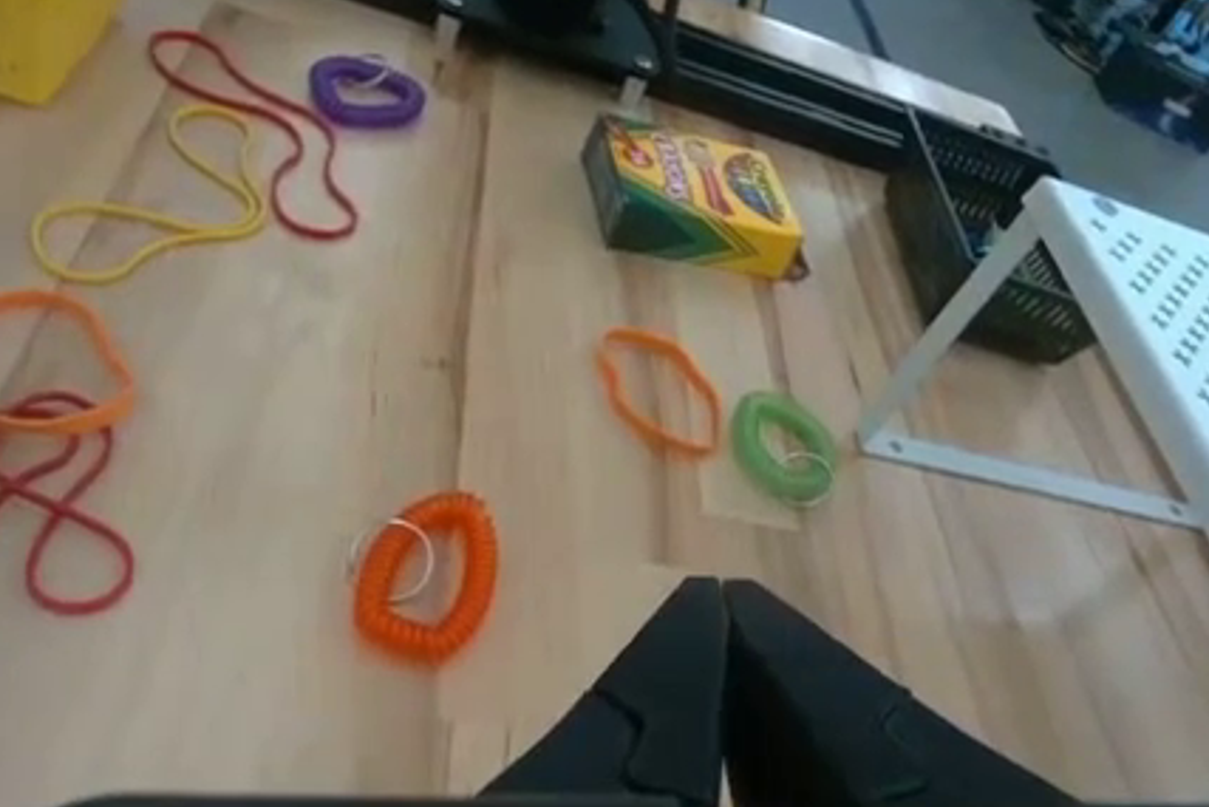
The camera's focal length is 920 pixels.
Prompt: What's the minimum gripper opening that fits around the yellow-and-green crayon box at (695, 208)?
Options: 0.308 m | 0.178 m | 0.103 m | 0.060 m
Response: 0.103 m

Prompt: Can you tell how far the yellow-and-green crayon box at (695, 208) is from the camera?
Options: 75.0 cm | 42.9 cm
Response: 42.9 cm

